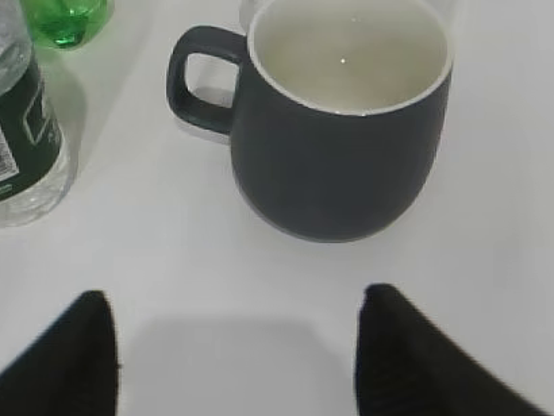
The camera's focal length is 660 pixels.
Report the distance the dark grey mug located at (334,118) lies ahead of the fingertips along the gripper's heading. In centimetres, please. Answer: 11.2 cm
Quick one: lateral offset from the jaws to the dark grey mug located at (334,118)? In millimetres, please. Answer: Right 34 mm
